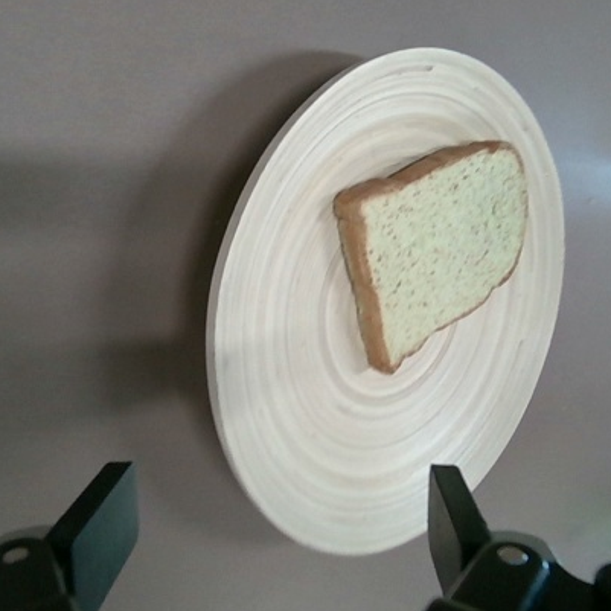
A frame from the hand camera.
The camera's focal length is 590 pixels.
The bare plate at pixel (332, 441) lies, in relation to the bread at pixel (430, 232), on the left side of it in the image.
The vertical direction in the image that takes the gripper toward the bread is up.
